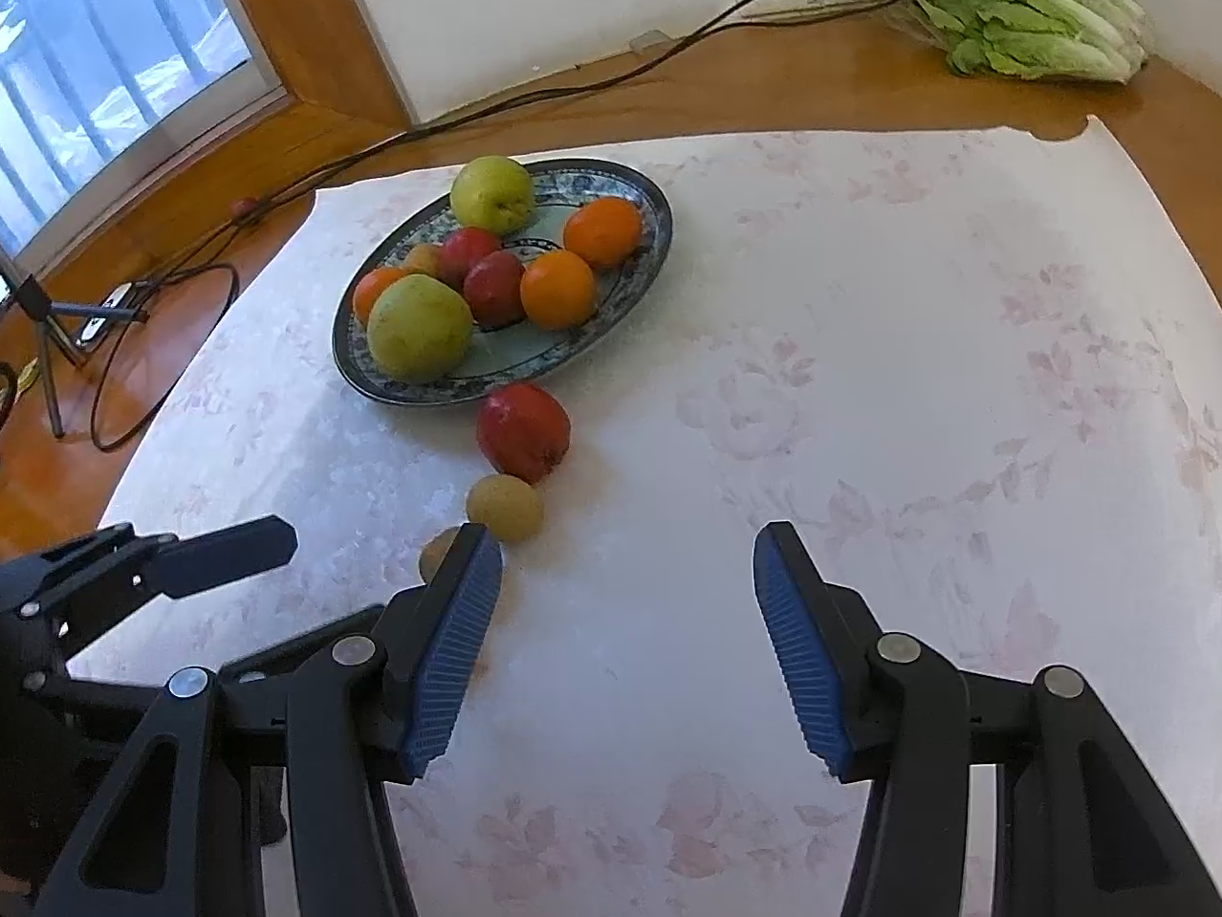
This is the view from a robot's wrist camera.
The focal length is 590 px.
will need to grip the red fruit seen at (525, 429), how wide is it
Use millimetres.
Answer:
around 34 mm
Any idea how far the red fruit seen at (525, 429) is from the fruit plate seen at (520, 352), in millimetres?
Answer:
around 61 mm
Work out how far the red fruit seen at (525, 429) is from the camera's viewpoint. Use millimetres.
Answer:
around 193 mm
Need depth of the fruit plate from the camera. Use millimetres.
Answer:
around 246 mm
